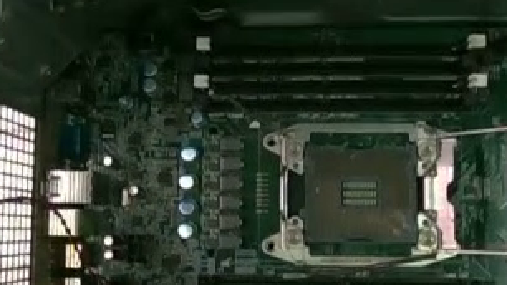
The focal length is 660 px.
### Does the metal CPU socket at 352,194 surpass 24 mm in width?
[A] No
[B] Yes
[B] Yes

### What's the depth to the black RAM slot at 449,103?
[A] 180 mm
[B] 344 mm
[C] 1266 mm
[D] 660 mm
[B] 344 mm

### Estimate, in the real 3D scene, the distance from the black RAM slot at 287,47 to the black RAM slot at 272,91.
26 mm

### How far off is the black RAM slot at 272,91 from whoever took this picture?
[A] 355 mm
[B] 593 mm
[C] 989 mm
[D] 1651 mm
[A] 355 mm

